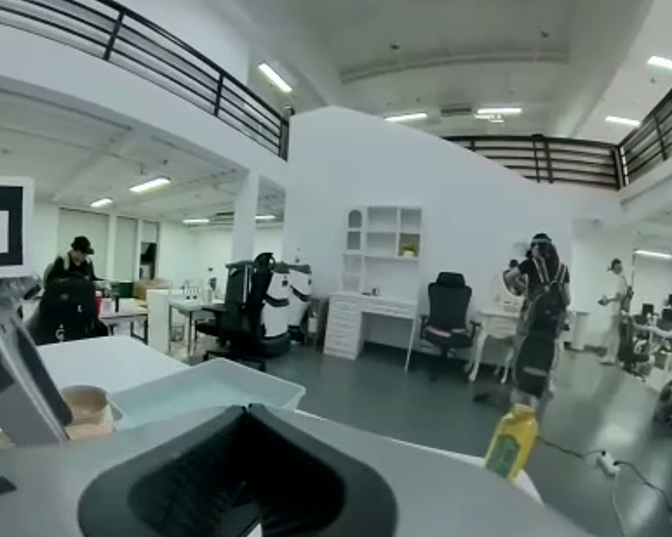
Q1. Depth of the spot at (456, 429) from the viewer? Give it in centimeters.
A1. 183.2 centimeters

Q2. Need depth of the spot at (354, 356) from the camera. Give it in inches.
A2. 123.1 inches

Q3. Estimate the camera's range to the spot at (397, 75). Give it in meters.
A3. 5.774 meters

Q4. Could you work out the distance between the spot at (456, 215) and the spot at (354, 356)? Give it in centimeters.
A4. 209.2 centimeters

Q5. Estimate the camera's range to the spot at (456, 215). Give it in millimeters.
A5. 3263 millimeters

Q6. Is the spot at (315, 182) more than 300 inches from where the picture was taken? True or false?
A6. false

